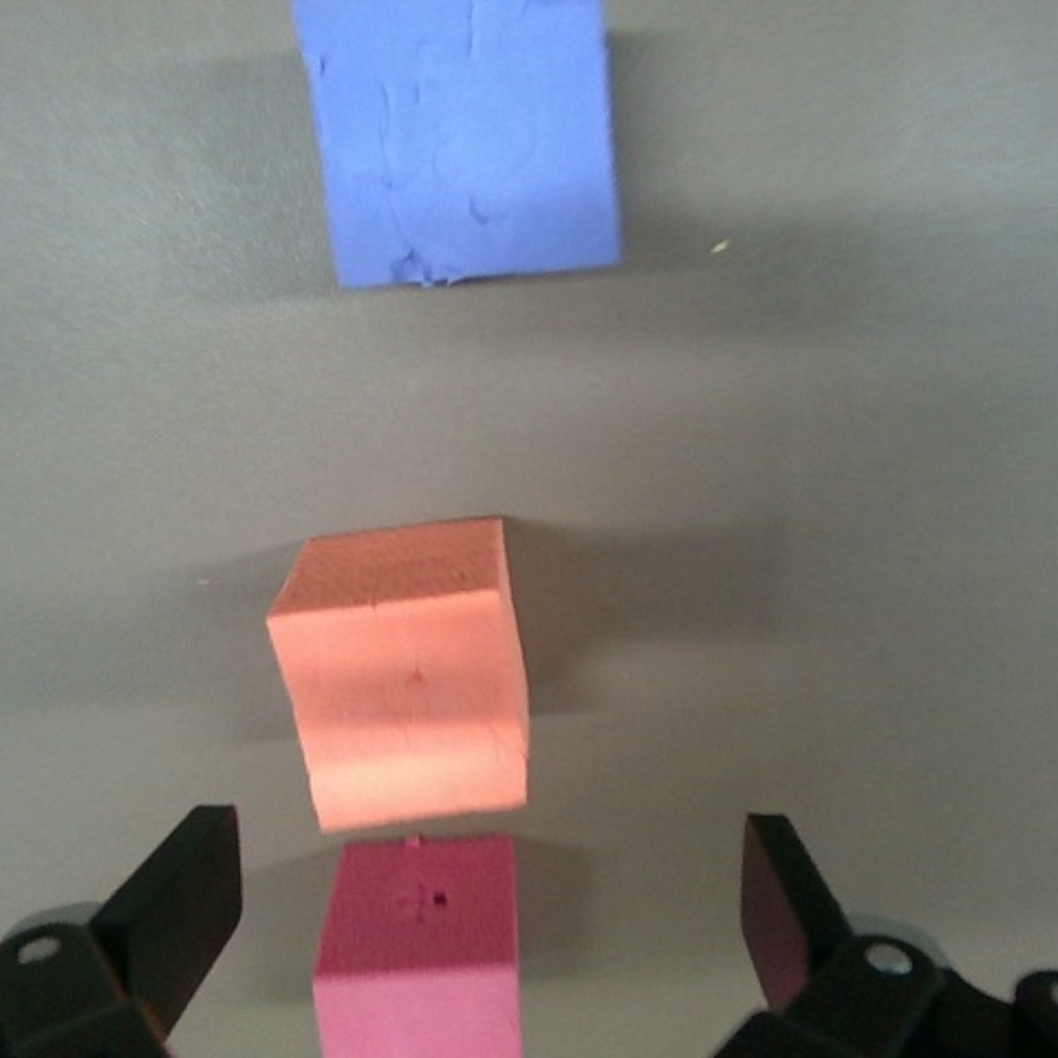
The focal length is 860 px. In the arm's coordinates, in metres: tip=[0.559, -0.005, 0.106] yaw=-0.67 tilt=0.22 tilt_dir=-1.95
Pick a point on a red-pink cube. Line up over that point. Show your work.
Red-pink cube: pixel (419, 948)
Spot straight below the gripper: (491, 712)
Gap right in the picture: about -0.026 m
Gap up in the picture: about -0.085 m
Picture right, in the arm's axes = (cos(yaw), sin(yaw)) = (cos(-0.67), sin(-0.67)) = (0.784, -0.621)
Picture up, in the arm's axes = (-sin(yaw), cos(yaw)) = (0.621, 0.784)
Move = gap right * picture right + gap up * picture up = -0.026 * (0.784, -0.621) + (-0.085) * (0.621, 0.784) = (-0.073, -0.050) m
New position = tip + move = (0.559, -0.005) + (-0.073, -0.050) = (0.486, -0.055) m
Length of the move = sqrt((-0.073)^2 + (-0.050)^2) = 0.088 m
Lined up before the move (within 0.02 m)? 0.088 >= 0.02, so no
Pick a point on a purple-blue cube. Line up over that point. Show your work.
Purple-blue cube: pixel (459, 137)
Spot straight below the gripper: (491, 712)
Gap right in the picture: about -0.001 m
Gap up in the picture: about 0.135 m
Picture right, in the arm's axes = (cos(yaw), sin(yaw)) = (cos(-0.67), sin(-0.67)) = (0.784, -0.621)
Picture up, in the arm's axes = (-sin(yaw), cos(yaw)) = (0.621, 0.784)
Move = gap right * picture right + gap up * picture up = -0.001 * (0.784, -0.621) + 0.135 * (0.621, 0.784) = (0.083, 0.106) m
New position = tip + move = (0.559, -0.005) + (0.083, 0.106) = (0.642, 0.101) m
Length of the move = sqrt(0.083^2 + 0.106^2) = 0.135 m
Lined up before the move (within 0.02 m)? 0.135 >= 0.02, so no
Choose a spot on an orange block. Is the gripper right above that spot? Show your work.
Orange block: pixel (406, 662)
Spot straight below the gripper: (491, 712)
Gap right in the picture: about -0.021 m
Gap up in the picture: about 0.015 m
Picture right, in the arm's axes = (cos(yaw), sin(yaw)) = (cos(-0.67), sin(-0.67)) = (0.784, -0.621)
Picture up, in the arm's axes = (-sin(yaw), cos(yaw)) = (0.621, 0.784)
Move = gap right * picture right + gap up * picture up = -0.021 * (0.784, -0.621) + 0.015 * (0.621, 0.784) = (-0.007, 0.025) m
New position = tip + move = (0.559, -0.005) + (-0.007, 0.025) = (0.552, 0.020) m
Length of the move = sqrt((-0.007)^2 + 0.025^2) = 0.026 m
Lined up (within 0.02 m)? 0.026 >= 0.02, so no
